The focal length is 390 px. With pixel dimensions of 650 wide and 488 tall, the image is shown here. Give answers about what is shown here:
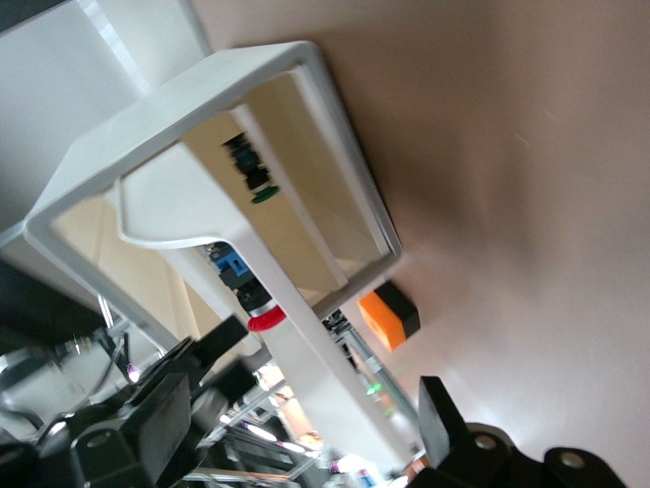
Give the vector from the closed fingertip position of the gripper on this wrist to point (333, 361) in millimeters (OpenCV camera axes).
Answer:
(13, 4, 65)

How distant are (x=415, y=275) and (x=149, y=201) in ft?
1.165

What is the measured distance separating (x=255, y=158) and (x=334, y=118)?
0.103 metres

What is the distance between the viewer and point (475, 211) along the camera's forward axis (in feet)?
0.993

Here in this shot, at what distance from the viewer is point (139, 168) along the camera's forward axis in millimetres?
329

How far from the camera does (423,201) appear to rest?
371mm

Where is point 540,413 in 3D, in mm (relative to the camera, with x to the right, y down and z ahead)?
(232, 180, 426)

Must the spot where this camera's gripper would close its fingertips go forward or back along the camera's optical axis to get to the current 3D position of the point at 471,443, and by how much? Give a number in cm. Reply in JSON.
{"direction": "back", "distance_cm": 6.0}

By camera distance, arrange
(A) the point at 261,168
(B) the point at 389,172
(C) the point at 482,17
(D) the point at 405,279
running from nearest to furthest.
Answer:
(C) the point at 482,17, (B) the point at 389,172, (A) the point at 261,168, (D) the point at 405,279

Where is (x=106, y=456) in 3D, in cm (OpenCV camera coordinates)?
(-5.5, 5.2, 9.7)

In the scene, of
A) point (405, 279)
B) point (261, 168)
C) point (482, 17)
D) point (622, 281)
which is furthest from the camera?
point (405, 279)

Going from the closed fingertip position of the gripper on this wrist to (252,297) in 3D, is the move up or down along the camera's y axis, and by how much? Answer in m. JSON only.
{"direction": "up", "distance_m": 0.029}

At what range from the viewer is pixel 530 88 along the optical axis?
19.4cm

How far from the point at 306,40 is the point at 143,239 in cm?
27.2

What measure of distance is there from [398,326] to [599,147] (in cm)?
46.7

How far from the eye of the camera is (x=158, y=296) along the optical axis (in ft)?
1.397

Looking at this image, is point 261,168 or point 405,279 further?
point 405,279

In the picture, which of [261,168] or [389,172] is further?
[261,168]

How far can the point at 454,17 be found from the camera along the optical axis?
0.209 m

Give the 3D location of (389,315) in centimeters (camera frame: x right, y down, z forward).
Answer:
(9.7, 10.6, 62.4)

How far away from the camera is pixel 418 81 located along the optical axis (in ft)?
0.877

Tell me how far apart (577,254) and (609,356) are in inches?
3.41

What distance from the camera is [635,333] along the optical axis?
0.760 ft

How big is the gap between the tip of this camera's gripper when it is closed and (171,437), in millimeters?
53

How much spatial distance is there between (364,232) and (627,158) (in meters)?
0.373

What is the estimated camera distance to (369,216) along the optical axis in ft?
1.537

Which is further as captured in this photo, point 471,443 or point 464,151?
point 464,151
